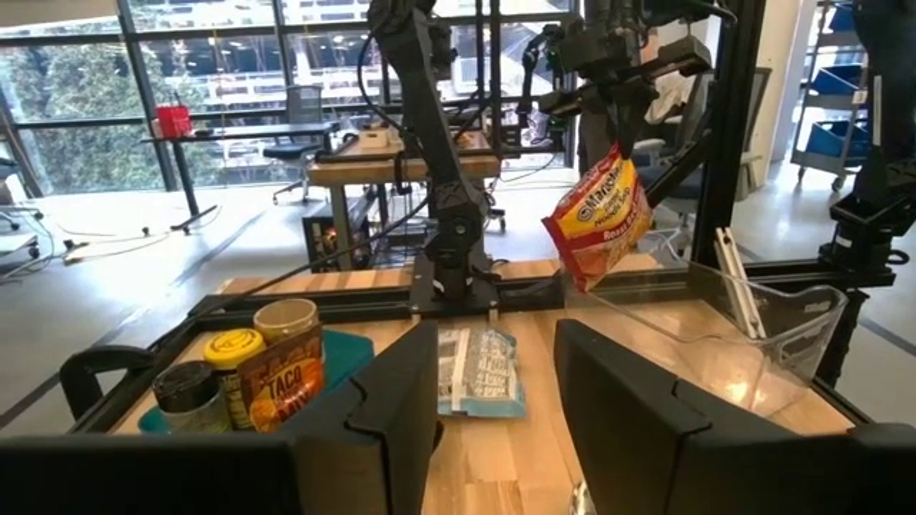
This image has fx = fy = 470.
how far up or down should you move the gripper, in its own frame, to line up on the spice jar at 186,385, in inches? 6.2 in down.
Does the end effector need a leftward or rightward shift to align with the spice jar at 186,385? left
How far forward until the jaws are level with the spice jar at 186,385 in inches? 8.2 in forward.
